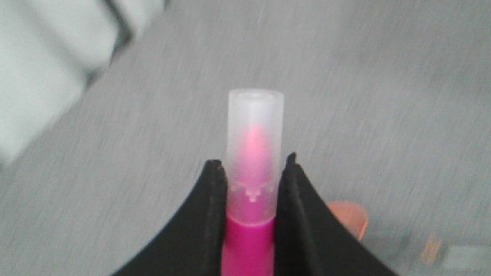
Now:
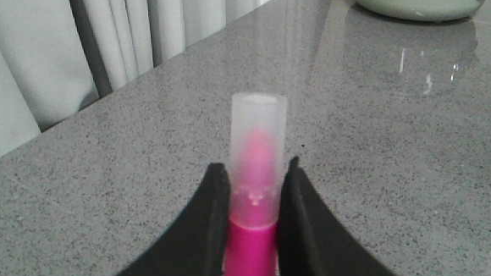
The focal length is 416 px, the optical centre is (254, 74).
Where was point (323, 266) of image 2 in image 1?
on the gripper
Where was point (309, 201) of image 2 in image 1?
on the gripper
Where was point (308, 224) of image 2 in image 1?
on the gripper
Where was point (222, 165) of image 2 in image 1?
on the gripper
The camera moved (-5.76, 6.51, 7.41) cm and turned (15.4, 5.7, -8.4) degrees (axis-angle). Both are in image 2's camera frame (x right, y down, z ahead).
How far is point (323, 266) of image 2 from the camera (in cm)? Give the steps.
Match in image 1: it moves with the camera, so can't triangulate
Depth by eye: about 6.8 cm
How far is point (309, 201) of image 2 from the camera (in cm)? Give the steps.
Match in image 1: it moves with the camera, so can't triangulate
Depth by eye: about 9.1 cm
